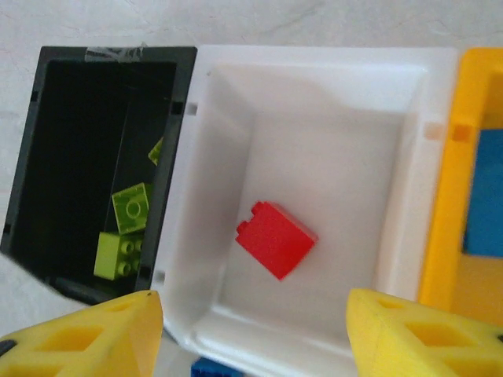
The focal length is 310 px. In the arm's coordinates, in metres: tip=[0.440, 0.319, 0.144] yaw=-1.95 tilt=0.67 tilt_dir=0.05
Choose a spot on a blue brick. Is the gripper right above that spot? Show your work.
Blue brick: at (483, 196)
Going straight down, the gripper lands at: (310, 264)
Error right in the picture ≈ 0.093 m
Error up in the picture ≈ 0.038 m
Picture right, in the arm's axes = (cos(yaw), sin(yaw)) = (cos(-1.95), sin(-1.95)) = (-0.370, -0.929)
Picture up, in the arm's axes = (-sin(yaw), cos(yaw)) = (0.929, -0.370)
Move = error right × picture right + error up × picture up = 0.093 × (-0.370, -0.929) + 0.038 × (0.929, -0.370) = (0.001, -0.100) m
Target = tip + move = (0.440, 0.319) + (0.001, -0.100) = (0.441, 0.219) m
Length of the move = √(0.001² + (-0.100)²) = 0.100 m
Lined up (within 0.02 m)? 0.100 ≥ 0.02, so no
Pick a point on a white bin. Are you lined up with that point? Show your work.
White bin: at (314, 102)
Going straight down, the gripper lands at: (310, 264)
Error right in the picture ≈ 0.012 m
Error up in the picture ≈ 0.100 m
Picture right, in the arm's axes = (cos(yaw), sin(yaw)) = (cos(-1.95), sin(-1.95)) = (-0.370, -0.929)
Picture up, in the arm's axes = (-sin(yaw), cos(yaw)) = (0.929, -0.370)
Move = error right × picture right + error up × picture up = 0.012 × (-0.370, -0.929) + 0.100 × (0.929, -0.370) = (0.088, -0.048) m
Target = tip + move = (0.440, 0.319) + (0.088, -0.048) = (0.528, 0.271) m
Length of the move = √(0.088² + (-0.048)²) = 0.100 m
Lined up (within 0.02 m)? 0.100 ≥ 0.02, so no
